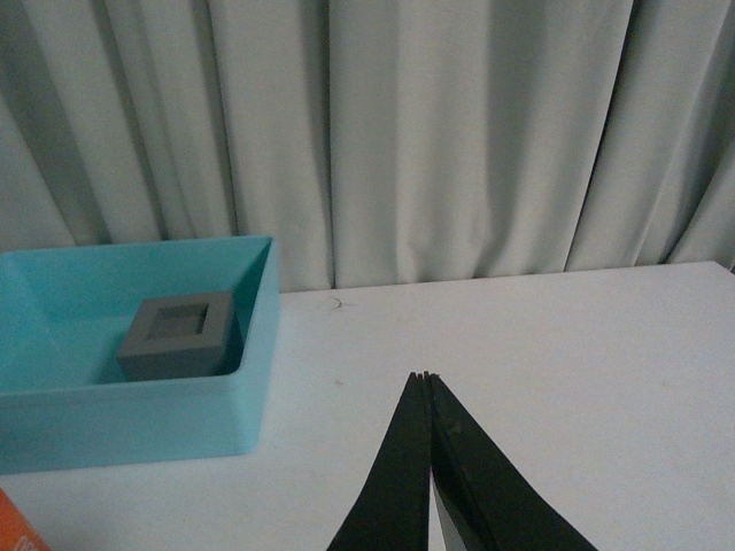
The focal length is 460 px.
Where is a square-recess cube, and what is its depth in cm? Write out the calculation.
Position in the image: (185, 335)
Edges: (124, 341), (239, 331)
Span in pixels = √((239 - 124)² + (341 - 331)²) = 115 px
Actual span ≈ 10.5 cm
Depth = focal length × actual span / span in pixels = 460 × 10.5 / 115 = 42.0 cm
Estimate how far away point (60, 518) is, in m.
0.361
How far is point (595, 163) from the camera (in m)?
0.550
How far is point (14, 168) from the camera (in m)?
0.489
